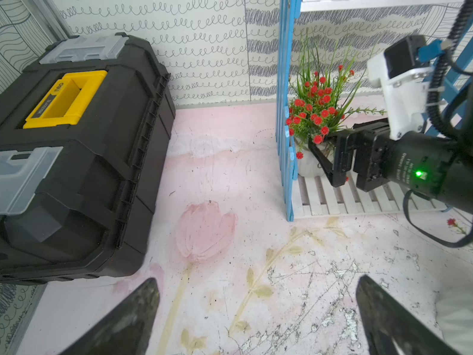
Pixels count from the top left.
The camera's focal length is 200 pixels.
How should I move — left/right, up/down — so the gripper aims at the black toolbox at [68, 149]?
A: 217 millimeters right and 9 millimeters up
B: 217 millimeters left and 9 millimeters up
B
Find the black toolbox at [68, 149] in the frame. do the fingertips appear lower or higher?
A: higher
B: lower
B
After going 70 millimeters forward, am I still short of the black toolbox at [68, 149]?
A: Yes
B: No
A
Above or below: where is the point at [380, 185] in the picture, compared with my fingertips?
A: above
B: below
A
